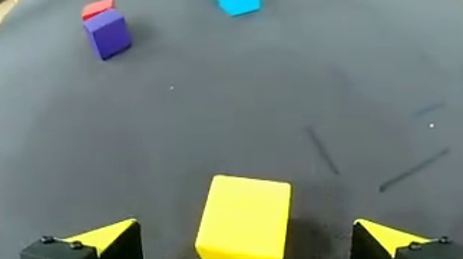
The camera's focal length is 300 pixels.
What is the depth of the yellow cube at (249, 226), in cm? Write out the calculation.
Physical size ≈ 2.9 cm
Endpoints: (201, 220), (285, 231)
Size in the image = √((285 - 201)² + (231 - 220)²) = 85 px
Distance from the camera = focal length · physical size / size in the image = 300 · 2.9 / 85 = 10.2 cm
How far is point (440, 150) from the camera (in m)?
0.15
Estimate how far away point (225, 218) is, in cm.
10.0
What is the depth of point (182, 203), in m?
0.14
